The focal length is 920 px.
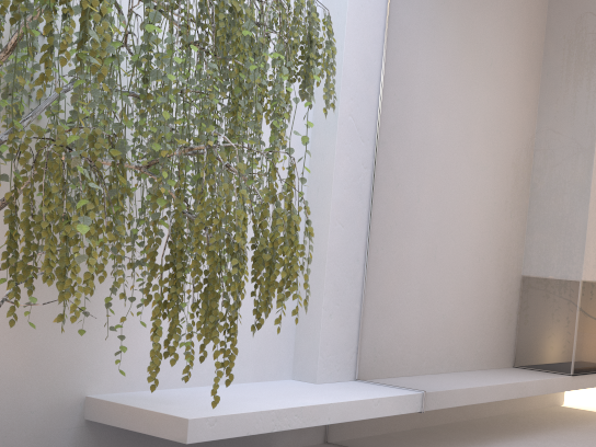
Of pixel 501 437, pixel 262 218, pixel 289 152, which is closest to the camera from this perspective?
pixel 262 218

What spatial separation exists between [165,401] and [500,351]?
1561 mm

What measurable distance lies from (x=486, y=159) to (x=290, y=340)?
1.44 m

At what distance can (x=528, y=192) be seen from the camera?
179 inches

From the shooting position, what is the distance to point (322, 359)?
16.7ft

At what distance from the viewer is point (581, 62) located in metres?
4.39

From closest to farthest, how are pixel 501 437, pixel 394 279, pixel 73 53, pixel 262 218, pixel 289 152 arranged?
pixel 262 218, pixel 289 152, pixel 73 53, pixel 501 437, pixel 394 279

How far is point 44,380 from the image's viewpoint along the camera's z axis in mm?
4305

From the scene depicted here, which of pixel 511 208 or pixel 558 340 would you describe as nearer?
pixel 558 340

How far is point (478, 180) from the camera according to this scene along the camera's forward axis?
478cm

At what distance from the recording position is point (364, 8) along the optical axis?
17.1ft

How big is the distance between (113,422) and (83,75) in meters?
2.09

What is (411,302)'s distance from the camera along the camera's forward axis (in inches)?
198

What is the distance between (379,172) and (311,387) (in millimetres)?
1234

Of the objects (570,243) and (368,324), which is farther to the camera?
(368,324)

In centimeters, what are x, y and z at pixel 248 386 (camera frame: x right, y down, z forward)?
(-24, 82, 491)

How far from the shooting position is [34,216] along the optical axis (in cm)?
283

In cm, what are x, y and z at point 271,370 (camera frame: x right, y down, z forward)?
(-14, 78, 512)

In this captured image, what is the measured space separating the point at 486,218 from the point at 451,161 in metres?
0.39

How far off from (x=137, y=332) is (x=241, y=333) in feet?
1.90

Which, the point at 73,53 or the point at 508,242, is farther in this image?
the point at 508,242

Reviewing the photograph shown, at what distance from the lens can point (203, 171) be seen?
9.56ft

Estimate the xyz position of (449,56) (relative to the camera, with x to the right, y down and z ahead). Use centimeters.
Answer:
(76, -89, 499)
